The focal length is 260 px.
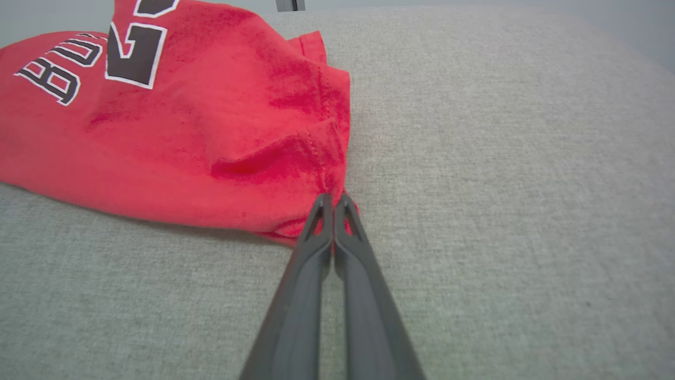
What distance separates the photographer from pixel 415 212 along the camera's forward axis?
12.7cm

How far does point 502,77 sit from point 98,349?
0.281 meters

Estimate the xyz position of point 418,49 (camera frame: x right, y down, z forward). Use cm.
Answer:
(7.0, -12.2, 22.5)

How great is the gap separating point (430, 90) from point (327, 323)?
16.2cm

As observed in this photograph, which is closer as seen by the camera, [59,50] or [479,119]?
[479,119]

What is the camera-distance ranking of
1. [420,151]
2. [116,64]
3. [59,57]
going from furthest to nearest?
1. [59,57]
2. [116,64]
3. [420,151]

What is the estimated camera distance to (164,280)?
0.114 metres

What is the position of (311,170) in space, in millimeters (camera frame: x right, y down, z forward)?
(-12, -10, 126)

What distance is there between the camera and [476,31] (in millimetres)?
249

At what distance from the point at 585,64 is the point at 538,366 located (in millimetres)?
245

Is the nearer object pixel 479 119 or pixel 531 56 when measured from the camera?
pixel 479 119

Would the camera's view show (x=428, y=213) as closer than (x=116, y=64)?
Yes

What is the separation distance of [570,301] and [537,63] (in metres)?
0.194

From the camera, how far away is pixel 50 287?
0.374 ft

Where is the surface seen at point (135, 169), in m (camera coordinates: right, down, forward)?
(-0.114, -0.012, 0.145)

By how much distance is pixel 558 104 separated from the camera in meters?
0.173

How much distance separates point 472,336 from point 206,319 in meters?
0.104

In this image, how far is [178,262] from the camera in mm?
118

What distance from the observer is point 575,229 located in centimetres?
12.0

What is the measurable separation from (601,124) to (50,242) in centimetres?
32.5

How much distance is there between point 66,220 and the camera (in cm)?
13.2

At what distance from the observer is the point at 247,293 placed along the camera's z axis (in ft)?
0.359

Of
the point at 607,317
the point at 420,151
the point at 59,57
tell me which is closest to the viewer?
the point at 607,317
